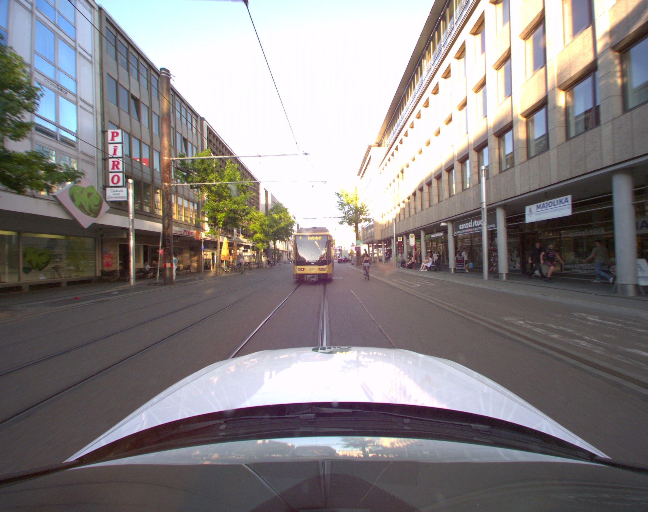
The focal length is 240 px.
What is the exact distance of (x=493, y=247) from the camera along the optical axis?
13.3 metres

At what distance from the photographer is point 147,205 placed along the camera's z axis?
1963 cm

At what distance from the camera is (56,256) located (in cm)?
1345

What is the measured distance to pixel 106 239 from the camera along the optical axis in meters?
14.4

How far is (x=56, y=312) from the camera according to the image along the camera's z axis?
752cm

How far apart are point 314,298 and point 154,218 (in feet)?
58.2

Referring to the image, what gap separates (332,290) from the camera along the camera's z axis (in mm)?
10907

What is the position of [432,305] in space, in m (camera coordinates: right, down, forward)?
(3.26, 1.58, 7.61)

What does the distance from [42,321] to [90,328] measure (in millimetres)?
2116

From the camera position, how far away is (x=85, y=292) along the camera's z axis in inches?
449

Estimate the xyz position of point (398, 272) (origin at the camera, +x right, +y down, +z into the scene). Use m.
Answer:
(6.13, 1.55, 21.15)

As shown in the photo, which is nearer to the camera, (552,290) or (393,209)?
(552,290)

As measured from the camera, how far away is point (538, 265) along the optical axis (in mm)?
12017

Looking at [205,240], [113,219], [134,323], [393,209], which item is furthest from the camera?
[393,209]

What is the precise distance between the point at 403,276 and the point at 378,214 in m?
22.0

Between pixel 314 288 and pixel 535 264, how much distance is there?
36.4 ft

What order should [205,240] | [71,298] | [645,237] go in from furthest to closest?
[205,240]
[645,237]
[71,298]

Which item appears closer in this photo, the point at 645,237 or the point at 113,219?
the point at 113,219

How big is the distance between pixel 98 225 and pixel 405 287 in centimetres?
1675

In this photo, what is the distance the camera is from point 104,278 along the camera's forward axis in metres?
15.2

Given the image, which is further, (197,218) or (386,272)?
(197,218)

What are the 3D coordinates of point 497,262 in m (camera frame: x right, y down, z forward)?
(9.25, 0.42, 13.26)

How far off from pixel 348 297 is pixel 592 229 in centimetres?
1208
